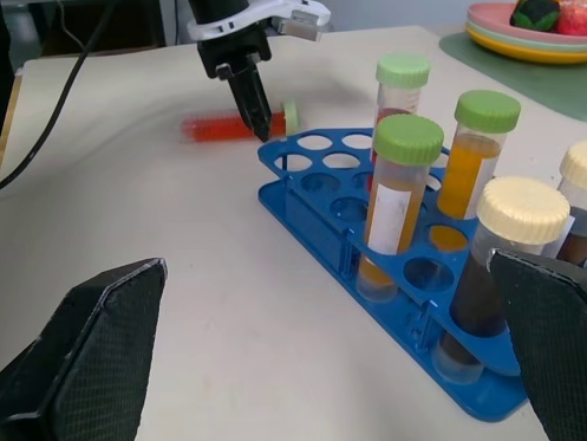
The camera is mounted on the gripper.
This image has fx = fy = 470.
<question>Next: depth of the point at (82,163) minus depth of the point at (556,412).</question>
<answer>Taking the point at (556,412) as the reference, the point at (82,163) is farther away by 34.6 cm.</answer>
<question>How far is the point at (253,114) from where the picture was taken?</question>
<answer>In this image, the depth of the point at (253,114) is roughly 42.2 cm.</answer>
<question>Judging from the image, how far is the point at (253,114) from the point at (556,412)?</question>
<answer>The point at (556,412) lies at a distance from the point at (253,114) of about 37.7 cm.</answer>
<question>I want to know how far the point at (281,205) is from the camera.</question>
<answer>The point at (281,205) sits 37.0 cm from the camera.</answer>
